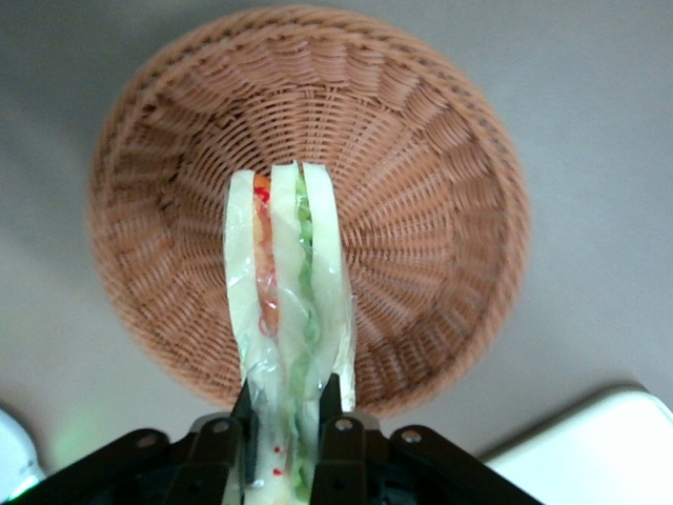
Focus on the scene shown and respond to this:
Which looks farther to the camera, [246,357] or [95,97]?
[95,97]

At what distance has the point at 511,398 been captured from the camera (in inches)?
14.74

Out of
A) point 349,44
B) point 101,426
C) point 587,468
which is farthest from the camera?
point 101,426

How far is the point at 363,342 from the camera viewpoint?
34.6cm

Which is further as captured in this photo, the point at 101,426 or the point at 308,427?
the point at 101,426

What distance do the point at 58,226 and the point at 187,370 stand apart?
0.530 ft

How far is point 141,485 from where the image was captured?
0.10m

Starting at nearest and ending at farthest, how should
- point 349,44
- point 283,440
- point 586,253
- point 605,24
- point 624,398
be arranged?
point 283,440, point 349,44, point 605,24, point 586,253, point 624,398

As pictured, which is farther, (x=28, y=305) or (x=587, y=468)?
(x=587, y=468)

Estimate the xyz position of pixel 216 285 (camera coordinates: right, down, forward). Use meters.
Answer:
(-0.099, 0.022, 0.329)

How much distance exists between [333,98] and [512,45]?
119 mm

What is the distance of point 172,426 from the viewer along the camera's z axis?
419mm

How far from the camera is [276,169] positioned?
0.487ft

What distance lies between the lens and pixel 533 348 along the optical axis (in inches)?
13.85

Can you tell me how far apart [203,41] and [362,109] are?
0.343 feet

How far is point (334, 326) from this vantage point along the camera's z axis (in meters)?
0.14

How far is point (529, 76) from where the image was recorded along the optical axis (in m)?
0.27

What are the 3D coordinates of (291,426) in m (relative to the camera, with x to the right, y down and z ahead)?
(-0.016, 0.056, 0.135)

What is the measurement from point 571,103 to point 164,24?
0.28 meters

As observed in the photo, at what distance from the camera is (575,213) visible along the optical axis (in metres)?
0.30

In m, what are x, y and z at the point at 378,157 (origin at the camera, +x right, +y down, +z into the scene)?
(0.027, -0.070, 0.283)

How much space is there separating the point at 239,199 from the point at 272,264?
0.03 m

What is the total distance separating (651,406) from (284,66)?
1.363 feet
